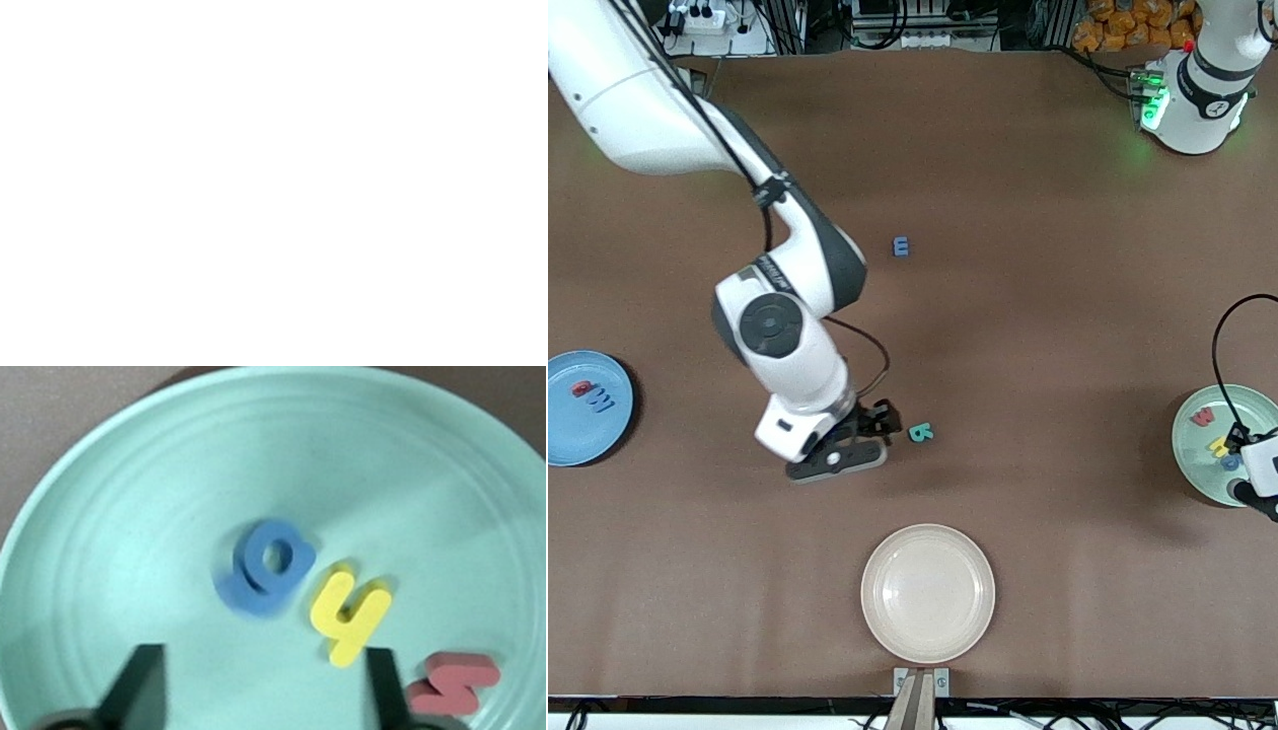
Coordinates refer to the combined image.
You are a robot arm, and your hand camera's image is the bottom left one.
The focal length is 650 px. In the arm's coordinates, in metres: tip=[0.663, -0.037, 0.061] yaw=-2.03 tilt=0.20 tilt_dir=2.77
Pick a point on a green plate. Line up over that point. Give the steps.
Green plate: at (100, 533)
Where the gripper would land: (270, 597)
Offset right in the image ≈ -0.054 m
Offset up in the image ≈ 0.025 m
Image right, in the arm's axes = (cos(yaw), sin(yaw)) = (cos(-2.03), sin(-2.03)) = (-0.443, -0.896)
Image up, in the arm's axes = (-sin(yaw), cos(yaw)) = (0.896, -0.443)
Move = offset right · image right + offset up · image up = -0.054 · (-0.443, -0.896) + 0.025 · (0.896, -0.443) = (0.046, 0.037) m
Target = tip + move = (0.663, -0.037) + (0.046, 0.037) = (0.709, 0.000) m
Distance to move = √(0.046² + 0.037²) = 0.059 m
Lined up before the move (within 0.02 m)? 0.059 ≥ 0.02, so no
